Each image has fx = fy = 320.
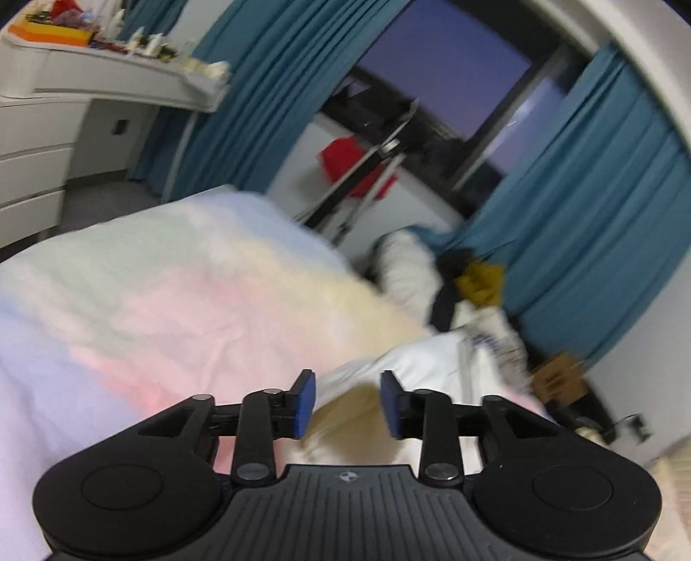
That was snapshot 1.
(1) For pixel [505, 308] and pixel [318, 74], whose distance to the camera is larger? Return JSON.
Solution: {"result": "pixel [505, 308]"}
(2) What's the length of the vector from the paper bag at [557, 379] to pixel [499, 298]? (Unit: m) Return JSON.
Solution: {"result_m": 0.73}
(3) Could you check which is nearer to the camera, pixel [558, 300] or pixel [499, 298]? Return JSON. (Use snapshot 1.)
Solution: {"result": "pixel [499, 298]"}
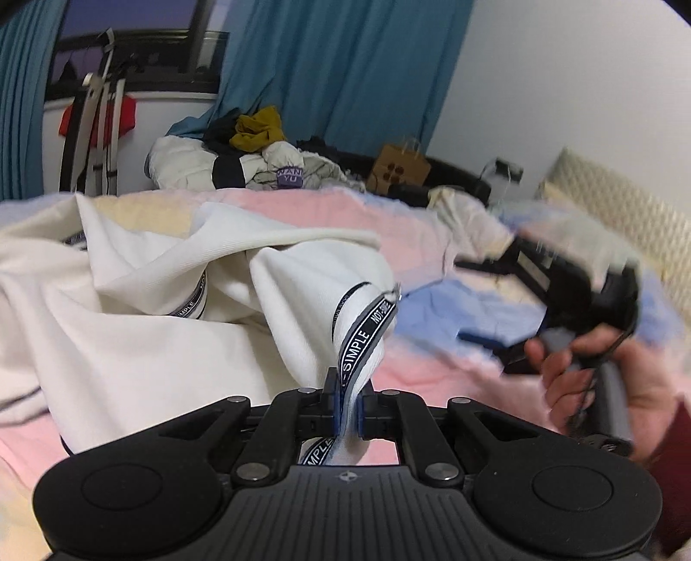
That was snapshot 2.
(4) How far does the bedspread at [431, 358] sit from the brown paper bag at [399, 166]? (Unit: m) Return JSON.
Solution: {"result_m": 1.56}
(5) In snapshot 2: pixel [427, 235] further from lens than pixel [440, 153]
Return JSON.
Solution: {"result": false}
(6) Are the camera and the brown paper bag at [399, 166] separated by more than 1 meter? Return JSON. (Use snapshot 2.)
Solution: {"result": true}
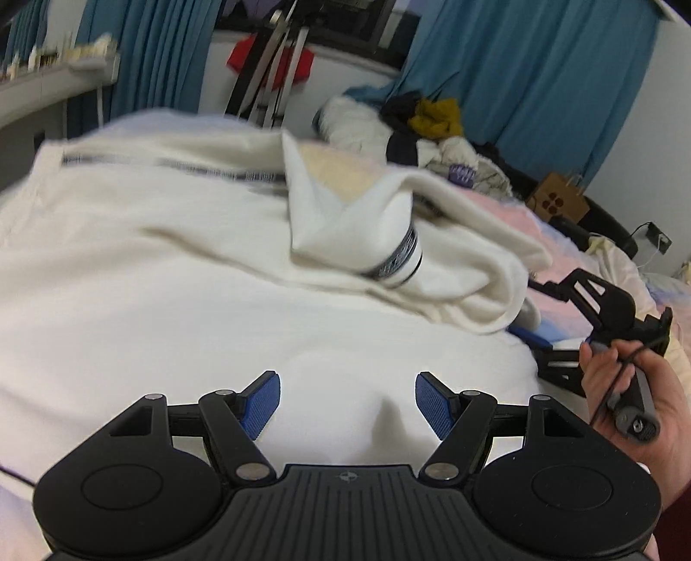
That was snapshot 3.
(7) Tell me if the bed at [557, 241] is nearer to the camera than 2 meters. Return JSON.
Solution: {"result": true}
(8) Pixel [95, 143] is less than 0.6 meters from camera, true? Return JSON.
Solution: {"result": true}
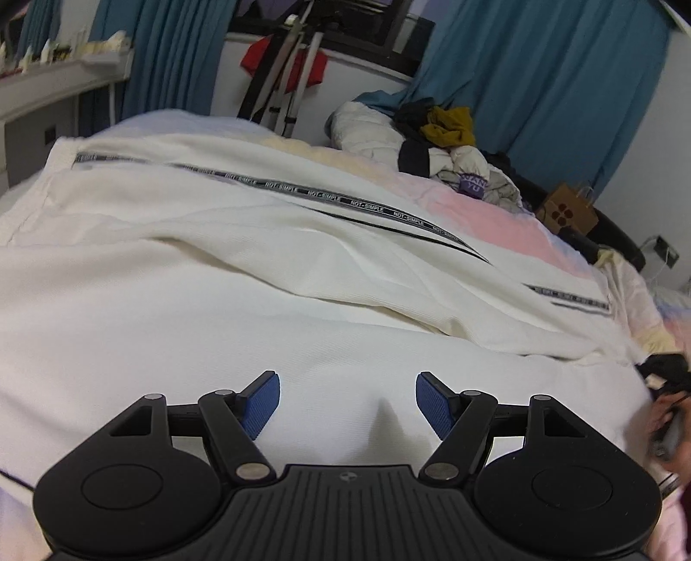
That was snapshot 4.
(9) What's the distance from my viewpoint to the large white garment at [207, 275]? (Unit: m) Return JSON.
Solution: {"result_m": 0.23}
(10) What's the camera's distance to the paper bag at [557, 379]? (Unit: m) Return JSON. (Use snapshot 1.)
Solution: {"result_m": 1.56}
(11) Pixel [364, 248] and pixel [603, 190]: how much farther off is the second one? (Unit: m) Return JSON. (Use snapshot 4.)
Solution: {"result_m": 1.23}
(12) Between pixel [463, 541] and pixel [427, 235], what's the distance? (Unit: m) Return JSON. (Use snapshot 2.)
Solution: {"result_m": 0.79}
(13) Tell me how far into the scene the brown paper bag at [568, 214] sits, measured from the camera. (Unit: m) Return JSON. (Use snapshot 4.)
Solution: {"result_m": 1.42}
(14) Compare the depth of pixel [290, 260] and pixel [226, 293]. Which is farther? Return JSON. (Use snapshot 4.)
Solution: {"result": "pixel [290, 260]"}
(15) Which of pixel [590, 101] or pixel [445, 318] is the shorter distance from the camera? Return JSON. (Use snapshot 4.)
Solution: {"result": "pixel [445, 318]"}
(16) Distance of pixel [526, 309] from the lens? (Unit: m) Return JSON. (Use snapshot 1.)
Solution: {"result_m": 1.76}
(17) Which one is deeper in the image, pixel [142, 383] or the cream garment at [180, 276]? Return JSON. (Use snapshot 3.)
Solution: {"result": "cream garment at [180, 276]"}
